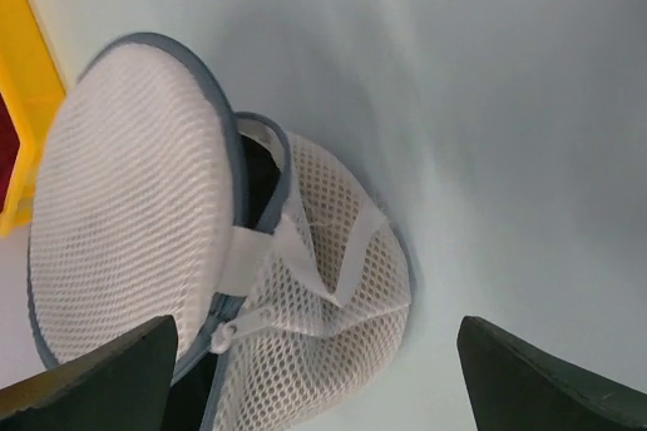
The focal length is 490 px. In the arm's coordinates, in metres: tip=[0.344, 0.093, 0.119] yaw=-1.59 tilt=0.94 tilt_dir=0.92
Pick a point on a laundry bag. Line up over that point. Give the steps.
Laundry bag: at (278, 266)
Spot straight below the gripper: (493, 232)
Offset right in the image ≈ -0.042 m
Offset up in the image ≈ -0.003 m
Image right, in the arm's axes = (cos(yaw), sin(yaw)) = (cos(-1.59), sin(-1.59)) = (-0.019, -1.000)
Image up, in the arm's axes = (-sin(yaw), cos(yaw)) = (1.000, -0.019)
Move = offset right × image right + offset up × image up = -0.042 × (-0.019, -1.000) + (-0.003) × (1.000, -0.019) = (-0.002, 0.042) m
Target = tip + move = (0.344, 0.093) + (-0.002, 0.042) = (0.342, 0.135) m
Distance to move = √((-0.002)² + 0.042²) = 0.042 m
Lined up to begin with (within 0.02 m)? 0.042 ≥ 0.02, so no
